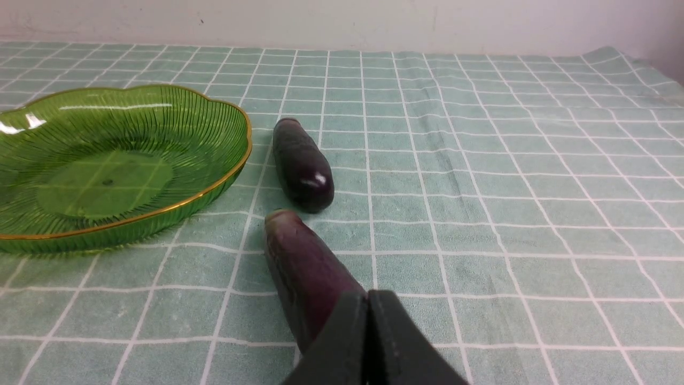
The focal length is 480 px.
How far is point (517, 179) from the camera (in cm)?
44.3
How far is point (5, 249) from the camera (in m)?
0.31
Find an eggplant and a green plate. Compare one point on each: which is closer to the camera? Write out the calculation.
Eggplant: at (302, 166), depth ~ 37.9 cm
Green plate: at (122, 158), depth ~ 44.7 cm
Compare the depths: 37.9 < 44.7
Answer: eggplant
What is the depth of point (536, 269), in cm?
34.2
